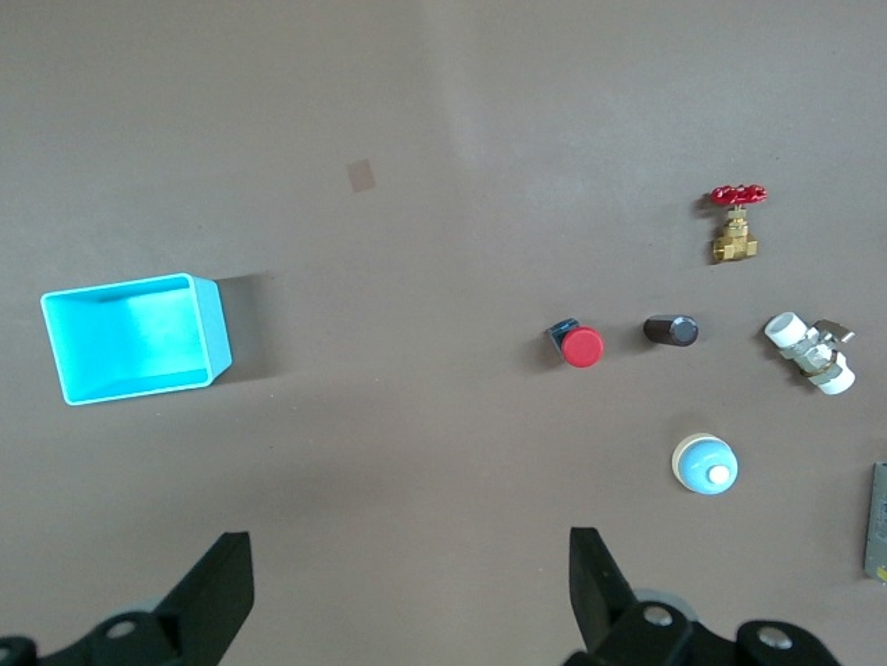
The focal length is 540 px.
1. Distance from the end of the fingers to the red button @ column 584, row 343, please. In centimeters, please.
36.7 centimeters
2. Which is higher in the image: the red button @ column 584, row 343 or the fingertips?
the red button @ column 584, row 343
